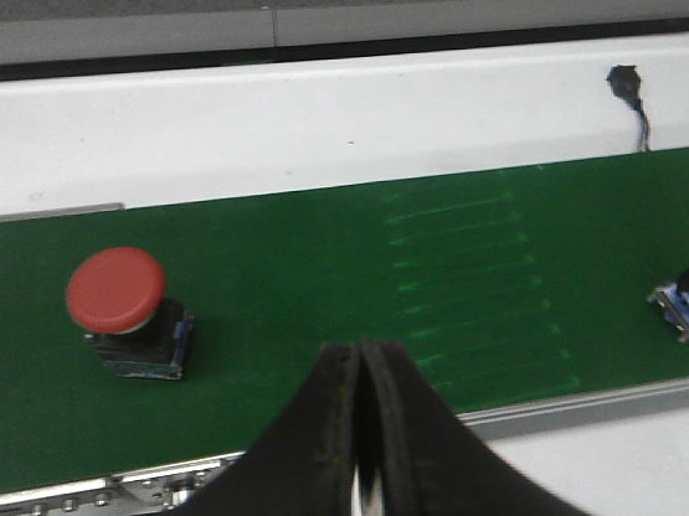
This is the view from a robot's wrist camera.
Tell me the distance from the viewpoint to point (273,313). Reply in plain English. 12.9 inches or so.
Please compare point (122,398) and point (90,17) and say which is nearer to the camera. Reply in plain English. The closer one is point (122,398).
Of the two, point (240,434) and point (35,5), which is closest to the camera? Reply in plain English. Point (240,434) is the nearer one.
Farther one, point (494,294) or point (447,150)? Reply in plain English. Point (447,150) is further away.
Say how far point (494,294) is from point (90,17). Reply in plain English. It's about 14.0 inches.
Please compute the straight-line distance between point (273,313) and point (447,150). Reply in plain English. Looks like 8.5 inches.
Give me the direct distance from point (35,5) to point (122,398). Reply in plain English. The distance is about 12.0 inches.
